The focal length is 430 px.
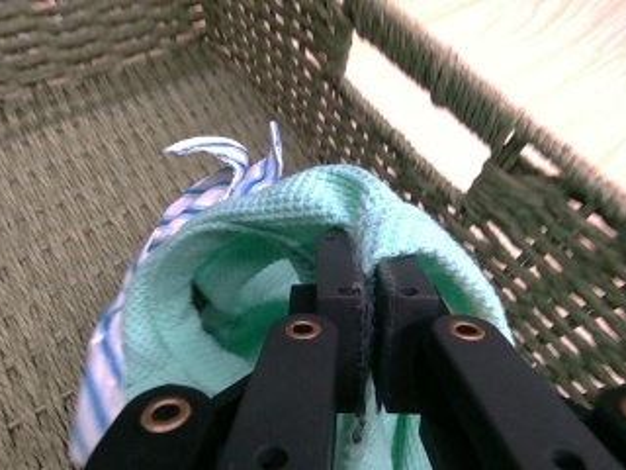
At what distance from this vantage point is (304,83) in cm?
23.0

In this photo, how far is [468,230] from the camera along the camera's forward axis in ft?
0.581

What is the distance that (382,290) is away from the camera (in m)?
0.082

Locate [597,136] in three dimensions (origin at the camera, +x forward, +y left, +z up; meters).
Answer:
(0.307, -0.210, 0.073)

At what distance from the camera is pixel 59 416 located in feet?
0.590

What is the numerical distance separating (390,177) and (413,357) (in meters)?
0.140

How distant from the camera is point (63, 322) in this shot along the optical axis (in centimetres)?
20.0

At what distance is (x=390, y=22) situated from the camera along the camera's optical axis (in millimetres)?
154

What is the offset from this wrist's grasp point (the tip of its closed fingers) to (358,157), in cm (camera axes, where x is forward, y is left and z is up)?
(10.7, -1.2, 4.8)

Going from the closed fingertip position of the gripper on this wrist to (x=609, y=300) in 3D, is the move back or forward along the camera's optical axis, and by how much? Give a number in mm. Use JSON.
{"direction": "forward", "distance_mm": 25}

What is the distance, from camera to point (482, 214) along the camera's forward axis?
0.165 metres

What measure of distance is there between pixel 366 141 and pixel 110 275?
0.144 metres

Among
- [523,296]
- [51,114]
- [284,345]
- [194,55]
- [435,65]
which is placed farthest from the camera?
[194,55]

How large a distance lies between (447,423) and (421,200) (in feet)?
0.455

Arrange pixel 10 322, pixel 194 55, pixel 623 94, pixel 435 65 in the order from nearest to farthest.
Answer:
pixel 435 65 < pixel 10 322 < pixel 194 55 < pixel 623 94

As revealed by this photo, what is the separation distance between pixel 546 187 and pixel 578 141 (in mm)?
211

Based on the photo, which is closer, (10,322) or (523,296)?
(523,296)

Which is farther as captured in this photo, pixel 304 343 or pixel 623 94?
pixel 623 94

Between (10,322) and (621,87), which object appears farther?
(621,87)

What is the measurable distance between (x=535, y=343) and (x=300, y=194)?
0.137m

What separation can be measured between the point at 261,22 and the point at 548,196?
181 mm

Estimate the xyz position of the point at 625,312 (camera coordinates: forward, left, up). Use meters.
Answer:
(0.137, -0.103, -0.025)

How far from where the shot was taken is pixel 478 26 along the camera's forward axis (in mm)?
367

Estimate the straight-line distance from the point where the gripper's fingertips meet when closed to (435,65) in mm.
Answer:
80

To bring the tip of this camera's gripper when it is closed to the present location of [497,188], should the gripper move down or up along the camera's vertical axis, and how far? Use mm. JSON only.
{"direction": "up", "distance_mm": 24}

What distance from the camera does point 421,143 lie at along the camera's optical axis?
11.27 inches

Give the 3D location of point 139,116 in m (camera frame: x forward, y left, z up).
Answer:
(0.271, 0.110, 0.075)
